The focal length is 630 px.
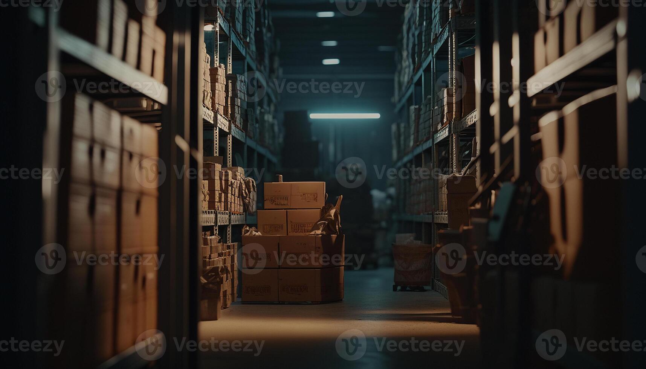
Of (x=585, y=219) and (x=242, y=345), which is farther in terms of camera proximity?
(x=242, y=345)

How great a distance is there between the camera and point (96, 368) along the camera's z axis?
11.4 feet

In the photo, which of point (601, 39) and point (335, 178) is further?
point (335, 178)

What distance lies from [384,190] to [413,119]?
7.46 metres

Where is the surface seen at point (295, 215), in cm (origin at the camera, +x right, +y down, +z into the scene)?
(-40, 46, 916)

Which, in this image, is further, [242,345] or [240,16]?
[240,16]

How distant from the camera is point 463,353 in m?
5.00

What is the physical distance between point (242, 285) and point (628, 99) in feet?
21.4

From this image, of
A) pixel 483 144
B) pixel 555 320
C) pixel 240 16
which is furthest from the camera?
pixel 240 16

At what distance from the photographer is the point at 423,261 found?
10062mm

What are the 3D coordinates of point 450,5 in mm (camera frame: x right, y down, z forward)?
(1762, -2484, 8656)

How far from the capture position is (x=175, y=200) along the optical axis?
13.5ft

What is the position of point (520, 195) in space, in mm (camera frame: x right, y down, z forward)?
(1243, 72, 3945)

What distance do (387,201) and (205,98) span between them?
390 inches

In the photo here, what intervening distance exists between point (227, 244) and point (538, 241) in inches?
195

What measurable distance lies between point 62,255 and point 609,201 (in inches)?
118

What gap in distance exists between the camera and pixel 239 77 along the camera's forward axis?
377 inches

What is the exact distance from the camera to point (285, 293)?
864 cm

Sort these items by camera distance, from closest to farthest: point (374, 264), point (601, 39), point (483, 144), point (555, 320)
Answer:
point (601, 39) < point (555, 320) < point (483, 144) < point (374, 264)

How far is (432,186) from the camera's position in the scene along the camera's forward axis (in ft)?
33.8

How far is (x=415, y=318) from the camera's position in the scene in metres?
7.06

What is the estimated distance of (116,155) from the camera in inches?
149

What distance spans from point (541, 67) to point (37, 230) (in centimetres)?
340
